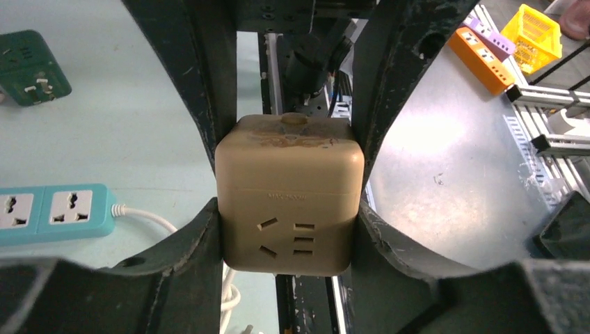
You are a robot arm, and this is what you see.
What's the depth of the spot at pixel x=390, y=319 in this frame? 7.9 centimetres.
How far off is the spot at pixel x=522, y=50 from the spot at pixel x=252, y=70? 240.0 centimetres.
What's the camera's distance to the spot at pixel x=140, y=130? 38.1 centimetres.
Calculate the distance from the spot at pixel x=114, y=169 to the spot at pixel x=200, y=79. 30.7 centimetres.
Need to know the nearer one: the spot at pixel x=254, y=166 or the spot at pixel x=114, y=169. The spot at pixel x=254, y=166.
Tell me the distance between the camera and the spot at pixel x=522, y=50. 208.1 centimetres.
At what distance from the camera does the spot at pixel x=252, y=70 appear? 47.5 centimetres.
Compute the norm of the vector from the spot at pixel x=390, y=319 to the spot at pixel x=140, y=130. 38.6 centimetres.
